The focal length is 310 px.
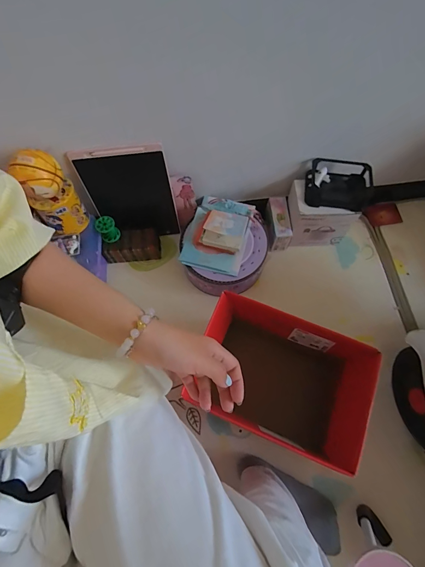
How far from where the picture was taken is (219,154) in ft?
2.215

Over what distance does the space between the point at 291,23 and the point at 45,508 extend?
0.682 metres

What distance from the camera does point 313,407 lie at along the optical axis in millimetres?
621

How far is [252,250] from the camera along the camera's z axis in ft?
2.327

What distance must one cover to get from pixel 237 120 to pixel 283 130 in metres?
0.114

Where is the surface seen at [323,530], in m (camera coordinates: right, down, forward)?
(0.207, 0.459, 0.571)

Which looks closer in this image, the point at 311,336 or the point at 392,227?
the point at 311,336

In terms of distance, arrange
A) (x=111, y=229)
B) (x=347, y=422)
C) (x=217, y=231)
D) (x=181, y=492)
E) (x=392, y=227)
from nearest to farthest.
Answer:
(x=181, y=492)
(x=347, y=422)
(x=217, y=231)
(x=111, y=229)
(x=392, y=227)

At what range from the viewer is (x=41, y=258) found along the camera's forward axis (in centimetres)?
27.5

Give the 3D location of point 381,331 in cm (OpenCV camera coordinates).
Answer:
(41.4, 11.8, 75.2)

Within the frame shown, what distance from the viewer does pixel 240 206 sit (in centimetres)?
73.1

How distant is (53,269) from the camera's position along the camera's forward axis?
0.277 m

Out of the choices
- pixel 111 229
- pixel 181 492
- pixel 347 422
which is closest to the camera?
pixel 181 492

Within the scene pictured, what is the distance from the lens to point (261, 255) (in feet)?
2.326

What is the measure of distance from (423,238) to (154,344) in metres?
0.805

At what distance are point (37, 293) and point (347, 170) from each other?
0.709 m

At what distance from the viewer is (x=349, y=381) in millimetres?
547

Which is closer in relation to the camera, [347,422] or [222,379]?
[222,379]

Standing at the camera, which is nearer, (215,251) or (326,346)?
(326,346)

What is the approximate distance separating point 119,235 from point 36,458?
1.862 feet

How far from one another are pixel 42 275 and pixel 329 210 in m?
0.592

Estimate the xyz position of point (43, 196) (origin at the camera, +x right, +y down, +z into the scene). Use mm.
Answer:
(-328, -169, 596)

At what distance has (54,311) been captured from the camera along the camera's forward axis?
0.284m
